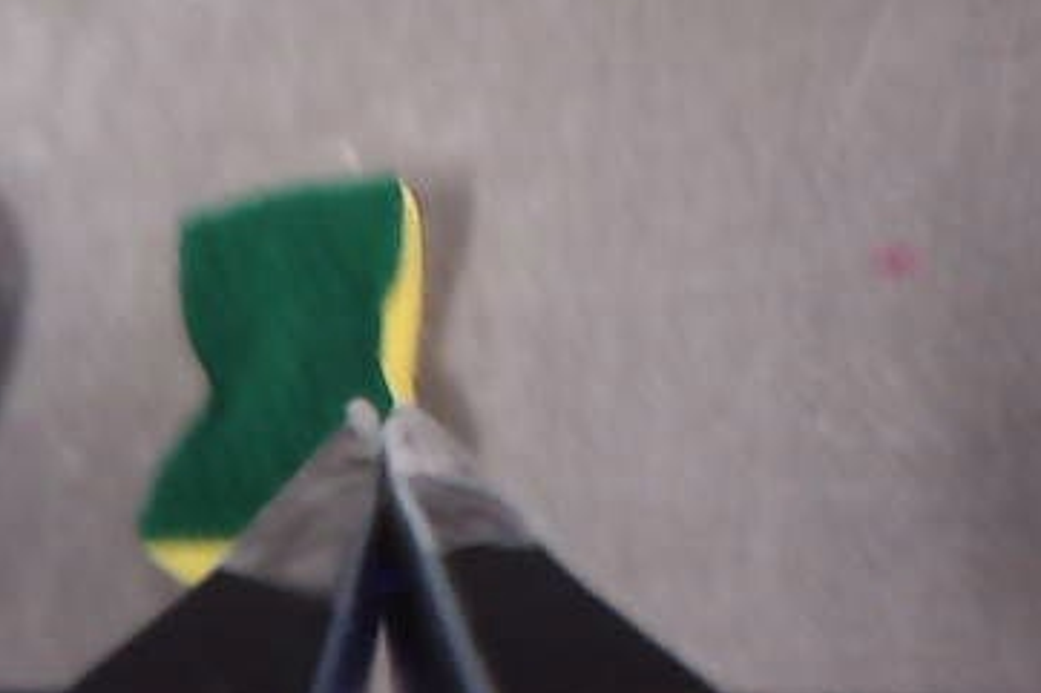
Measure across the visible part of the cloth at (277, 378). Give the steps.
Actual size ≈ 5.6 cm
Edges: (201, 367), (415, 398)
Apparent size = √((415 - 201)² + (398 - 367)²) = 216 px
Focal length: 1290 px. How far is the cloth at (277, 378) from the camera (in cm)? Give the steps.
Depth = focal length × actual size / apparent size = 1290 × 5.6 / 216 = 33.4 cm
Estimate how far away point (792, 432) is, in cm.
29.6
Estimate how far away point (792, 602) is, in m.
0.277
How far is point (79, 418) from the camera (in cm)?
38.3
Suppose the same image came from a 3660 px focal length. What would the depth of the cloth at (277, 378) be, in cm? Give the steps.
Depth = focal length × actual size / apparent size = 3660 × 5.6 / 216 = 94.9 cm
